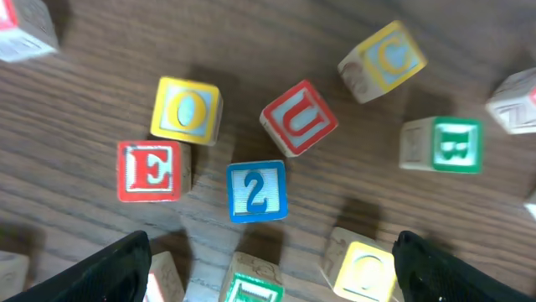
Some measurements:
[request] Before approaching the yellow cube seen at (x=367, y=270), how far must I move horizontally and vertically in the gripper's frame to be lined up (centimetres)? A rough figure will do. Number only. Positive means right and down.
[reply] 5, 4
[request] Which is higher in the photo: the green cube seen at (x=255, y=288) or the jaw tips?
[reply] the jaw tips
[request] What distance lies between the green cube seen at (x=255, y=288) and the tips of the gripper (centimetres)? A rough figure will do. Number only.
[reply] 5
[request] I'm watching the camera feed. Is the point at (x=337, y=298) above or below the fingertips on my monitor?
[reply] below
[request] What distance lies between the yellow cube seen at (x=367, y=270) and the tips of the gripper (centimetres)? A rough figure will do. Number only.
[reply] 7
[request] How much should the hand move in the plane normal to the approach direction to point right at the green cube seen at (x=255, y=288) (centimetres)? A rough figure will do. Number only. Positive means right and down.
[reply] -1, 5
